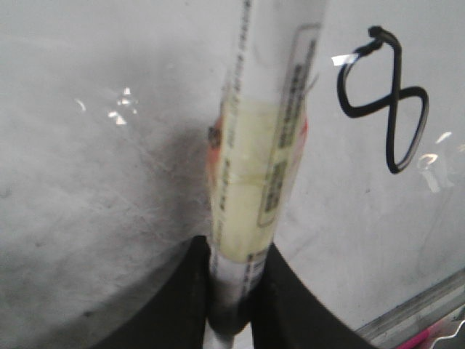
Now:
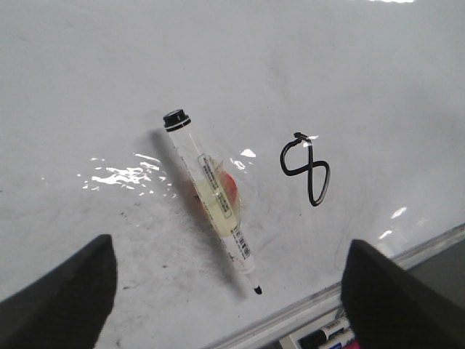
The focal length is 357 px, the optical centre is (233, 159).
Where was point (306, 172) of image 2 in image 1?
[385, 110]
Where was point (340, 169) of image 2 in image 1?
[447, 104]
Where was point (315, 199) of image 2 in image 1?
[398, 161]
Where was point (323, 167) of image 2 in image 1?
[418, 99]
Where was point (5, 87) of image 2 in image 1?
out of view
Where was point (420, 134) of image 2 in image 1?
out of view
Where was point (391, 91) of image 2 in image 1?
out of view
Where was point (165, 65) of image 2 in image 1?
out of view
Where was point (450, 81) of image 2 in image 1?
out of view
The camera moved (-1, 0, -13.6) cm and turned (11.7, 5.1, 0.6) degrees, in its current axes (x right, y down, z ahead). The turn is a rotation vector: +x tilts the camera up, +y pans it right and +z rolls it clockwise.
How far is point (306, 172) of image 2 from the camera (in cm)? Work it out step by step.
Match in image 1: (385, 110)
Lens distortion: small
Without the rotation = (385, 110) rotated by (-11.7, -5.1, -0.6) degrees = (348, 182)
Shift in x = 348 − 306 = 42 px
Pixels from centre = 348 − 233 = 115 px
Depth = (focal length × move right − pixels from centre × move ahead) / shift = (357 × (-1) − 115 × (-13.6)) / 42 = (-357 − (-1564)) / 42 = 1207 / 42 = 28.7 cm
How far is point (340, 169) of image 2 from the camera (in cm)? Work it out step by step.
Match in image 1: (447, 104)
Lens distortion: small
Without the rotation = (447, 104) rotated by (-11.7, -5.1, -0.6) degrees = (404, 176)
Shift in x = 404 − 340 = 64 px
Pixels from centre = 404 − 233 = 171 px
Depth = (focal length × move right − pixels from centre × move ahead) / shift = (357 × (-1) − 171 × (-13.6)) / 64 = (-357 − (-2325.6)) / 64 = 1968.6 / 64 = 30.8 cm
